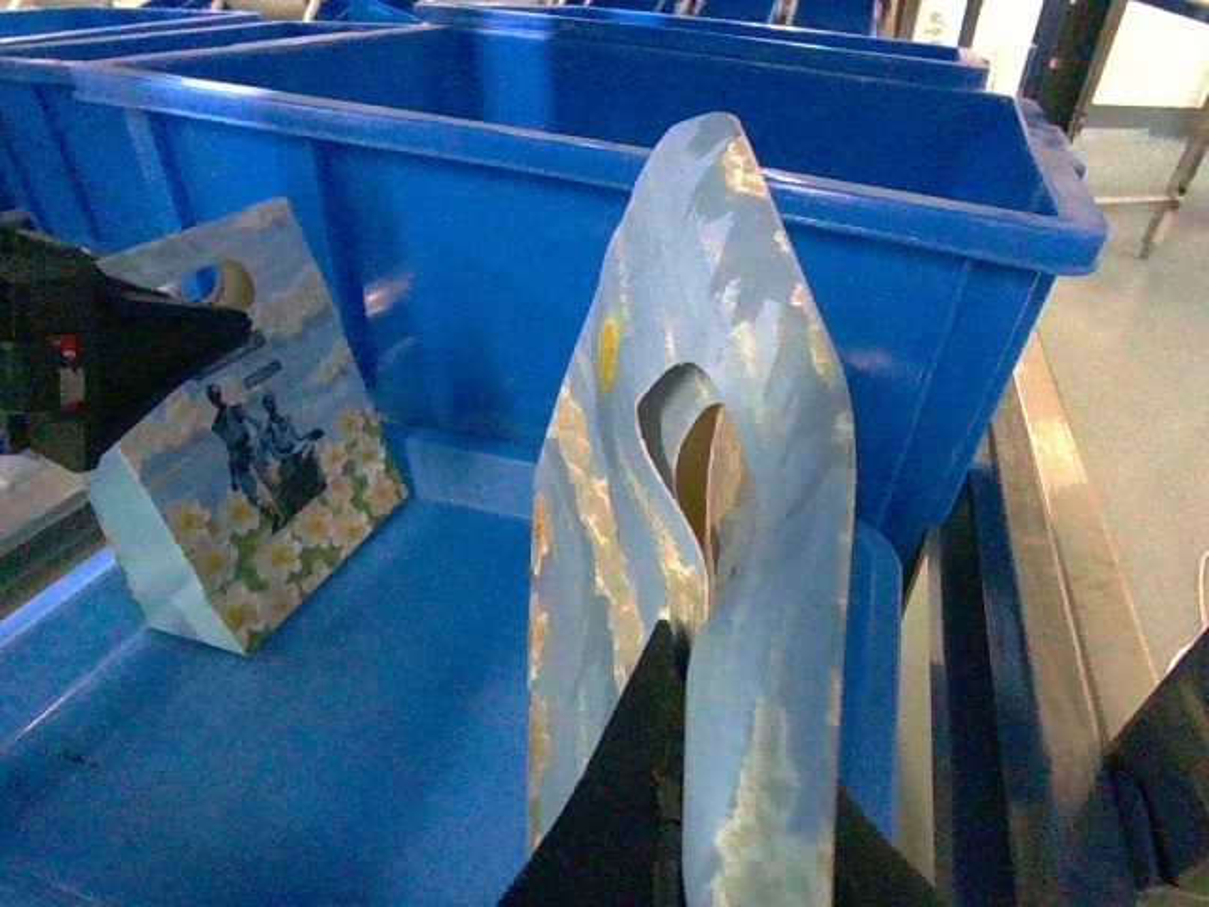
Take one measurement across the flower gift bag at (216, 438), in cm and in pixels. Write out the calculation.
True span ≈ 12.1 cm
Edge pixels: (88, 489), (362, 381)
Span in pixels = √((362 − 88)² + (489 − 381)²) = 295 px
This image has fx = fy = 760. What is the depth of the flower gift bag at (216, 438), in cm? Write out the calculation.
Depth = focal length × true span / span in pixels = 760 × 12.1 / 295 = 31.2 cm
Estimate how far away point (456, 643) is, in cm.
31.8
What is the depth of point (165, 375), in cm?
24.3
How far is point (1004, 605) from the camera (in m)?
0.317
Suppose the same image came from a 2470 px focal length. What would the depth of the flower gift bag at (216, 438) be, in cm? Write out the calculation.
Depth = focal length × true span / span in pixels = 2470 × 12.1 / 295 = 101.3 cm
